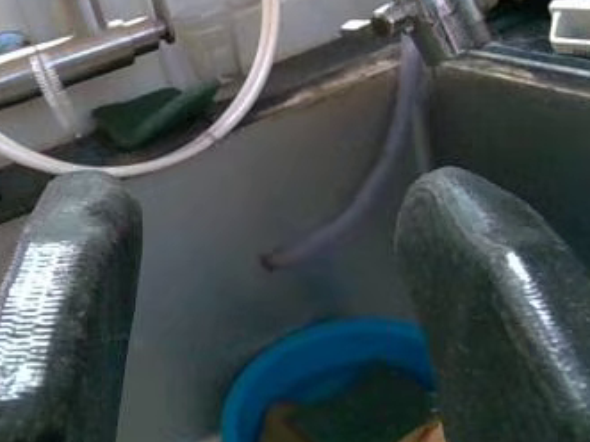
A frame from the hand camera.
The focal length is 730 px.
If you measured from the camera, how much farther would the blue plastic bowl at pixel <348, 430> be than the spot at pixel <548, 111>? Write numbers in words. Eighty-two millimetres
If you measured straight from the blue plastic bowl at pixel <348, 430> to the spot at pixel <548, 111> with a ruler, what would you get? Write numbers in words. Two hundred thirty-seven millimetres
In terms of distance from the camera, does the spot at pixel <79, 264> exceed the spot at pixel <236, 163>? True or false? False
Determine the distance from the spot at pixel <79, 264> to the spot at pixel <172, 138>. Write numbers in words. Three hundred seventy-two millimetres
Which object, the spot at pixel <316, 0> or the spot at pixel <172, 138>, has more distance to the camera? The spot at pixel <316, 0>
